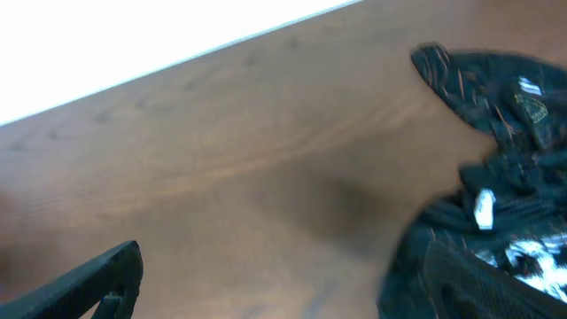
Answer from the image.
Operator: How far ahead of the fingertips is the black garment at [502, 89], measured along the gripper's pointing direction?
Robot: Approx. 32.8 cm.
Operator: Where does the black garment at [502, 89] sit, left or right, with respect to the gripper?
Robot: Right.
